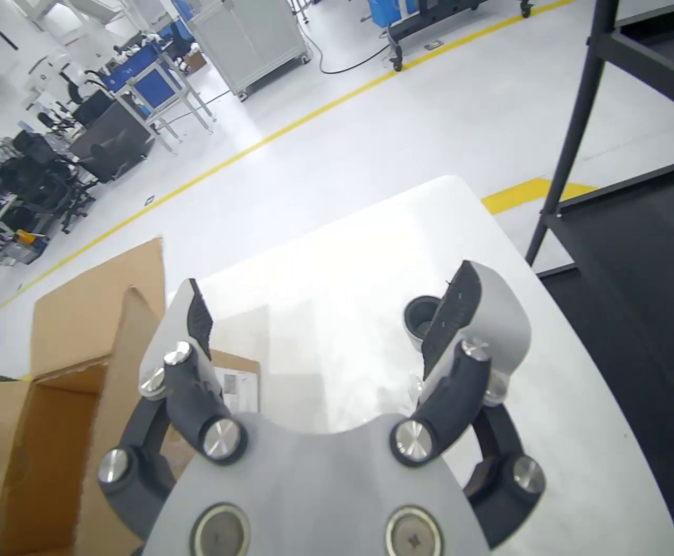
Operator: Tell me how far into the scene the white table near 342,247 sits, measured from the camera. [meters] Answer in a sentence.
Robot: Relative to the camera, the white table near 342,247 sits at a depth of 0.428 meters.
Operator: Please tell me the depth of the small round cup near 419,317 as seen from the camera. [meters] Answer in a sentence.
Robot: The depth at the small round cup near 419,317 is 0.261 meters.
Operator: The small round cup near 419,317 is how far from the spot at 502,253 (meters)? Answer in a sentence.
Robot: The estimated distance from the small round cup near 419,317 to the spot at 502,253 is 0.160 meters.
